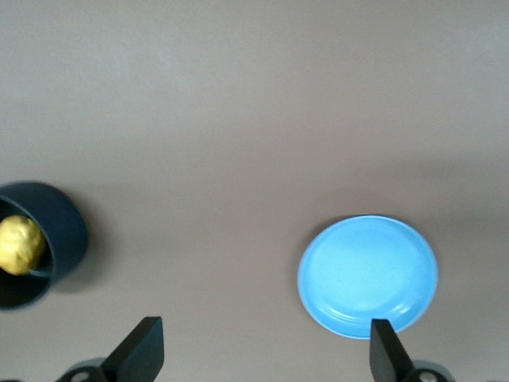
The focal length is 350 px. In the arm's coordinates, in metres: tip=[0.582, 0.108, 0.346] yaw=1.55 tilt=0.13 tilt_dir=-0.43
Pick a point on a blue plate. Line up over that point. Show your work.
Blue plate: pixel (369, 267)
Where the gripper would land: (296, 182)
Offset right in the picture ≈ 0.108 m
Offset up in the picture ≈ -0.129 m
Picture right, in the arm's axes = (cos(yaw), sin(yaw)) = (cos(1.55), sin(1.55)) = (0.021, 1.000)
Picture up, in the arm's axes = (-sin(yaw), cos(yaw)) = (-1.000, 0.021)
Move = offset right × picture right + offset up × picture up = 0.108 × (0.021, 1.000) + (-0.129) × (-1.000, 0.021) = (0.131, 0.105) m
Target = tip + move = (0.582, 0.108) + (0.131, 0.105) = (0.713, 0.213) m
Distance to move = √(0.131² + 0.105²) = 0.168 m
Lined up before moving (within 0.02 m)? 0.168 ≥ 0.02, so no
